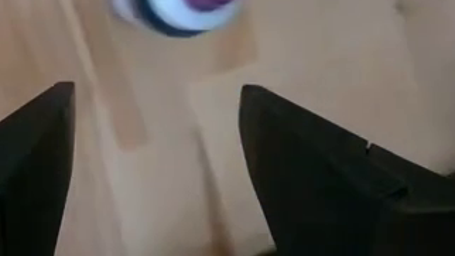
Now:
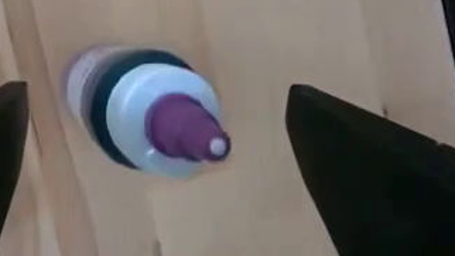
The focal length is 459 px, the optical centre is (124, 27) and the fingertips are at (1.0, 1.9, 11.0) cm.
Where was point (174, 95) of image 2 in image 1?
out of view
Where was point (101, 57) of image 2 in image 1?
out of view
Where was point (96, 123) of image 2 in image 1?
[141, 1]
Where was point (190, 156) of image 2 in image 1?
[217, 1]
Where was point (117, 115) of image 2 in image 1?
out of view
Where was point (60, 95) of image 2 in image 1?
[103, 3]
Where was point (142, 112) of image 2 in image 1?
out of view
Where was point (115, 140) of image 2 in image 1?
[157, 12]
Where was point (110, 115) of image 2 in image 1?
out of view
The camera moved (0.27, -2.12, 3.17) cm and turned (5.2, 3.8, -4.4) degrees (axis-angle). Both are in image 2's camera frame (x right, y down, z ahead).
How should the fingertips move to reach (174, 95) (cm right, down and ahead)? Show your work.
In image 1: out of view, so can't triangulate
Depth ≈ 10.9 cm
Right of the camera = (x - centre x) * depth / focal length = (174 - 124) * 10.9 / 459 = 1.2 cm
Down from the camera = (y - centre y) * depth / focal length = (95 - 27) * 10.9 / 459 = 1.6 cm
Offset = (right, down, depth) - fingertips = (1.2, 1.6, 10.9) - (1.0, 1.9, 11.0) = (0.2, -0.3, -0.1) cm
Is that point where the fingertips would close? yes
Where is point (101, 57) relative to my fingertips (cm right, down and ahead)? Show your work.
In image 1: out of view, so can't triangulate
Depth ≈ 16.5 cm
Right of the camera = (x - centre x) * depth / focal length = (101 - 124) * 16.5 / 459 = -0.8 cm
Down from the camera = (y - centre y) * depth / focal length = (57 - 27) * 16.5 / 459 = 1.1 cm
Offset = (right, down, depth) - fingertips = (-0.8, 1.1, 16.5) - (1.0, 1.9, 11.0) = (-1.8, -0.8, 5.5) cm
Is that point where the fingertips would close? no
